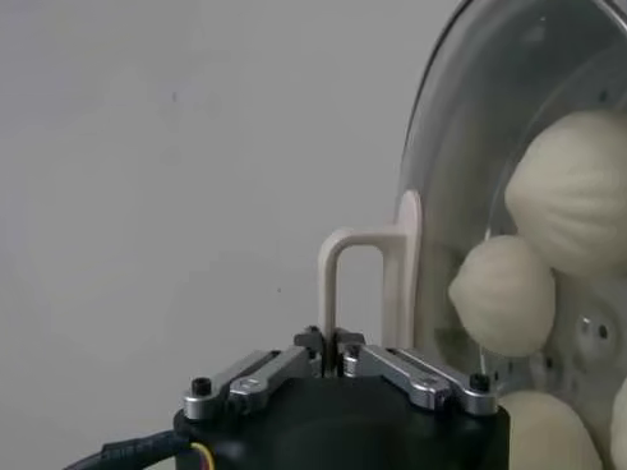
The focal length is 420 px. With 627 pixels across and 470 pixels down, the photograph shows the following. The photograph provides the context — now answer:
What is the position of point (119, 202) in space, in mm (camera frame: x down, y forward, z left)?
(-40, 507, 238)

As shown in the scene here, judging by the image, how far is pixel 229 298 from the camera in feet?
1.709

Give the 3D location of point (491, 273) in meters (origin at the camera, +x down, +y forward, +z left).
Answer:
(0.024, 0.261, -0.110)

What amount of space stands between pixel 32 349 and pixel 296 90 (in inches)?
18.54

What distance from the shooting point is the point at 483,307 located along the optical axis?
25.9cm

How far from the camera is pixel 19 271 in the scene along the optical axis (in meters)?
0.521

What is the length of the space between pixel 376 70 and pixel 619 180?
35.1cm

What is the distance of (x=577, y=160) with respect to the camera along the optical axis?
0.215 m

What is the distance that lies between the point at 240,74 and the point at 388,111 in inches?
6.92

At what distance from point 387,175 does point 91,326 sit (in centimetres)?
41.9

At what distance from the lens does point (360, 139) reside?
1.623ft

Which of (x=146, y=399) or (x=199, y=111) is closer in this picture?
(x=199, y=111)

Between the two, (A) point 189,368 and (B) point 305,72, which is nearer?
(B) point 305,72

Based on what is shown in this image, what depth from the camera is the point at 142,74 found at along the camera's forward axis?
482mm

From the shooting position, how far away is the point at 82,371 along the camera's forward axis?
53.7 centimetres

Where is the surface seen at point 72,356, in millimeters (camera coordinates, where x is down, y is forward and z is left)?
(159, 534, 315)

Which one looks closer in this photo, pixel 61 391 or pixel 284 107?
pixel 284 107

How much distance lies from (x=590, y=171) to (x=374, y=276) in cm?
34.0

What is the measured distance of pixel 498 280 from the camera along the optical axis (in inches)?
10.10

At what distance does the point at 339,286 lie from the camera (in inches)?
20.61

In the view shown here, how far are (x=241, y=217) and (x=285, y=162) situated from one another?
0.275 feet
